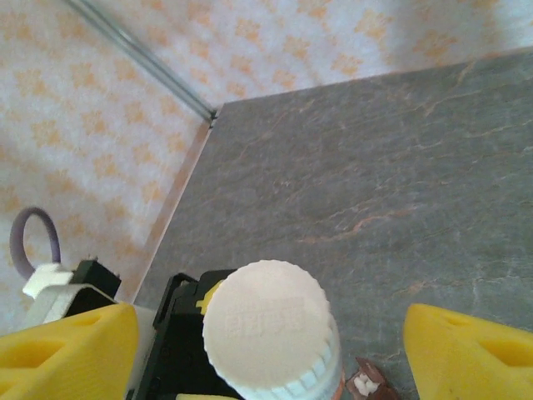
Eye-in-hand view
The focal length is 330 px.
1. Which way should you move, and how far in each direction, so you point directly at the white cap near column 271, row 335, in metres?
left: 0.000, down: 0.007
